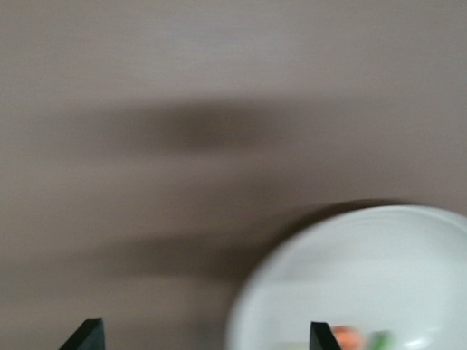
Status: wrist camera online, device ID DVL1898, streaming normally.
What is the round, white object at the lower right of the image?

A white plate

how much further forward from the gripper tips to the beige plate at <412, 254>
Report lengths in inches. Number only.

3.3

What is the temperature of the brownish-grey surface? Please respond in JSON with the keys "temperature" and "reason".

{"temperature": null, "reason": "The temperature of the surface cannot be determined from a photo."}

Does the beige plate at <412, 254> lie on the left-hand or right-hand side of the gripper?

right

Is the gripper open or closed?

The gripper is open.

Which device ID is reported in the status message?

The reported device ID is DVL1898.

